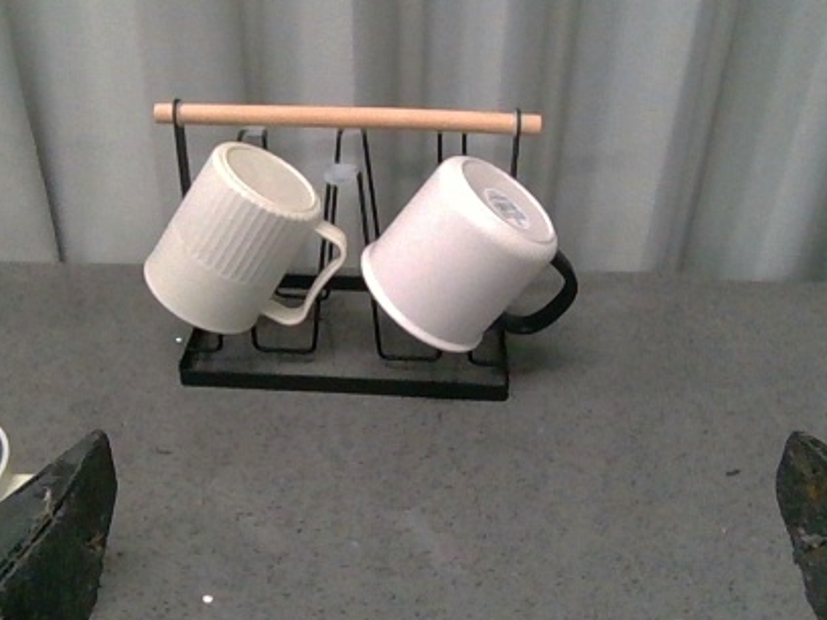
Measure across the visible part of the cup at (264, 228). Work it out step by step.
True size ≈ 11.4 cm
Edge pixels: (203, 327), (299, 172)
Size in the image = √((299 - 203)² + (327 - 172)²) = 182 px
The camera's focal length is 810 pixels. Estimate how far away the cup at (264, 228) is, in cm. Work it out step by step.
Distance from the camera = focal length × true size / size in the image = 810 × 11.4 / 182 = 50.7 cm
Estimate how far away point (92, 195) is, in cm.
68.9
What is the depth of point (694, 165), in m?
0.676
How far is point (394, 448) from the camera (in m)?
0.503
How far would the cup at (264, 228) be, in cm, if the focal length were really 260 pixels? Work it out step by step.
Distance from the camera = focal length × true size / size in the image = 260 × 11.4 / 182 = 16.3 cm
